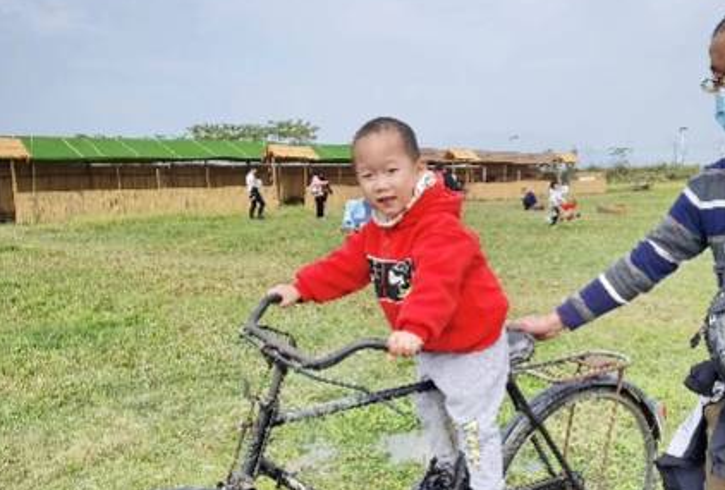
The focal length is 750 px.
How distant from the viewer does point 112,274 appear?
13949 mm

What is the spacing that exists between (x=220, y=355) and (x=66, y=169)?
2764 centimetres

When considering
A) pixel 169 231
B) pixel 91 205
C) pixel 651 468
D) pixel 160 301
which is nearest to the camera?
pixel 651 468

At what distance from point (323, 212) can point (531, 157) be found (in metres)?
35.5

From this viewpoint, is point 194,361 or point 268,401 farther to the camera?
point 194,361

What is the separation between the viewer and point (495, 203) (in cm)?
4478

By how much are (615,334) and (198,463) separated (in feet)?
18.8

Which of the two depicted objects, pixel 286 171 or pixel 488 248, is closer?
pixel 488 248

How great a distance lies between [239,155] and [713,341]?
121 feet

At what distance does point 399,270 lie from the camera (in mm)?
2878

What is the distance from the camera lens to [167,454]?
5.63 meters

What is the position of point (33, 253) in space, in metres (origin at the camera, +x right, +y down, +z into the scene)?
(-7.01, 0.26, 17.27)

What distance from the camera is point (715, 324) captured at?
2.35m

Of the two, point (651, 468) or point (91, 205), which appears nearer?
point (651, 468)

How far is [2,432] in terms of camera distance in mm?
6232

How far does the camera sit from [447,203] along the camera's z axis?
9.37ft

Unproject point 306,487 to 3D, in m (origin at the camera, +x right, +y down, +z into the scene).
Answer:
(-0.21, 0.91, 2.79)

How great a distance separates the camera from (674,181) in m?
64.9

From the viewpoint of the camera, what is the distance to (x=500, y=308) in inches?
117

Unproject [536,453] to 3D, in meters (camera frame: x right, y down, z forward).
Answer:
(0.82, 0.98, 3.41)

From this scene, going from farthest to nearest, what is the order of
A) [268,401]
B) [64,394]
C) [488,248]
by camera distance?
[488,248], [64,394], [268,401]

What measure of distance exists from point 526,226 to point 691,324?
1727cm

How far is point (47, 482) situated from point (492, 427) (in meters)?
3.60
